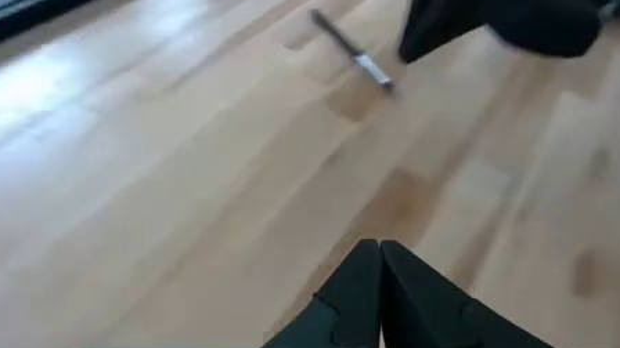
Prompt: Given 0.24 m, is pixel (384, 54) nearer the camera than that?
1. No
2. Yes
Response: 1.

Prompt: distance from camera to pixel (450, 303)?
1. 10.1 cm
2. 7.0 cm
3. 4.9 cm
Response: 2.

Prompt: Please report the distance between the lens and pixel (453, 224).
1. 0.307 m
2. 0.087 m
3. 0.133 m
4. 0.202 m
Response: 1.

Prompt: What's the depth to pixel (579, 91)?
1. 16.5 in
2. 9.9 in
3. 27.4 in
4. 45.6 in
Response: 1.

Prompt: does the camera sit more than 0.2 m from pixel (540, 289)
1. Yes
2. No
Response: 1.

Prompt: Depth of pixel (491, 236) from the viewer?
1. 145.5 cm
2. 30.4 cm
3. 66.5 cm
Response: 2.

